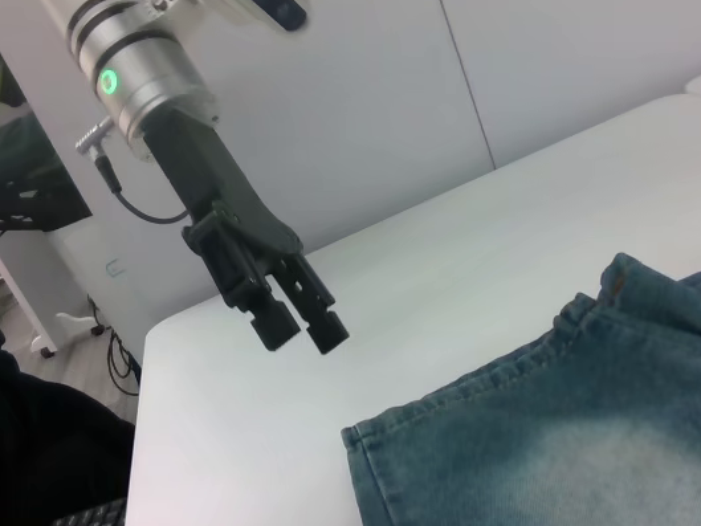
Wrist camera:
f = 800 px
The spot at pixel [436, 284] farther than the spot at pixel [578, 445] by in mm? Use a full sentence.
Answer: Depth-wise, the spot at pixel [436, 284] exceeds the spot at pixel [578, 445] by 239 millimetres.
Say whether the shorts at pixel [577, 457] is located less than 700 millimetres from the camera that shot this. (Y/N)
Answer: Y
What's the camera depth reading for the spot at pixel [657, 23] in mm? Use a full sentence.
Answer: The spot at pixel [657, 23] is at a depth of 839 millimetres.
